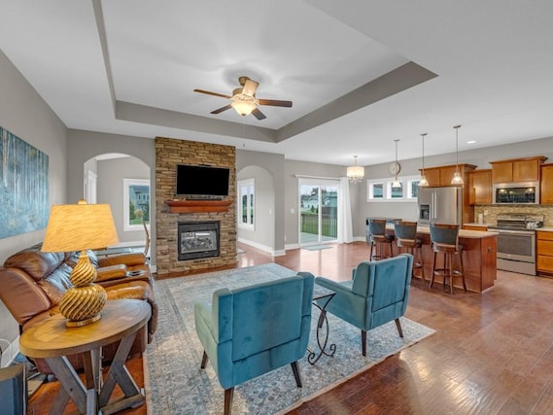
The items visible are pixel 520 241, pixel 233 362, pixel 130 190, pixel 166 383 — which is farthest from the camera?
pixel 130 190

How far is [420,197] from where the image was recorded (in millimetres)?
6609

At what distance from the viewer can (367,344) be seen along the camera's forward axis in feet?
8.19

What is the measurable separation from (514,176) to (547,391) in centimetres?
480

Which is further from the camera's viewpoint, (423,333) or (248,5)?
(423,333)

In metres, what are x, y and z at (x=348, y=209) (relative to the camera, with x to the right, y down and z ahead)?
(2.42, 0.06, 8.62)

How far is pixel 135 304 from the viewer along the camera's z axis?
6.25 feet

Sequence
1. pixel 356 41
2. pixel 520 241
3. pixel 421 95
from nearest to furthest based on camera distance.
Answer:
pixel 356 41
pixel 421 95
pixel 520 241

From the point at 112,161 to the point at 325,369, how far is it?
8108mm

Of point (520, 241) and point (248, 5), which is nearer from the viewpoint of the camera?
point (248, 5)

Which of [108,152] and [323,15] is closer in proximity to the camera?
[323,15]

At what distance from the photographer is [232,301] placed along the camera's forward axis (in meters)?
1.57

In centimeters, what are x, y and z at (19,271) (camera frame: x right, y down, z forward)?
(-194, 48, 206)

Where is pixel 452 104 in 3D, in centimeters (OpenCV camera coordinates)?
(233, -136, 335)

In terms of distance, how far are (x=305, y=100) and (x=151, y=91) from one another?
223 cm

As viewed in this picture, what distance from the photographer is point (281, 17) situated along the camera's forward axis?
222 cm

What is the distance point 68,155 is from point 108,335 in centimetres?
435

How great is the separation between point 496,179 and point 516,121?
1.83 m

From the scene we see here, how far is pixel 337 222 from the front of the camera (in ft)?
28.8

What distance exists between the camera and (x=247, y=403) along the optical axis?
181 cm

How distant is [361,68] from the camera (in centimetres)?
300

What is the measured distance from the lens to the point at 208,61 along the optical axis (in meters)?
2.91

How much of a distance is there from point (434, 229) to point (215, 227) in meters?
4.20
